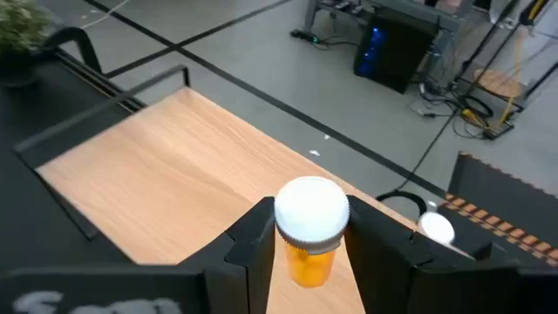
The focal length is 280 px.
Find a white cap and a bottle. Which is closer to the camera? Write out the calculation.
White cap: pixel (434, 226), depth: about 22.4 cm
Bottle: pixel (310, 199), depth: about 9.5 cm
Depths: 9.5 < 22.4
Closer to the camera: bottle
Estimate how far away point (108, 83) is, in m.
0.57
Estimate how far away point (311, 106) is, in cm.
200.8
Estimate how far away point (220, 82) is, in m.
2.04
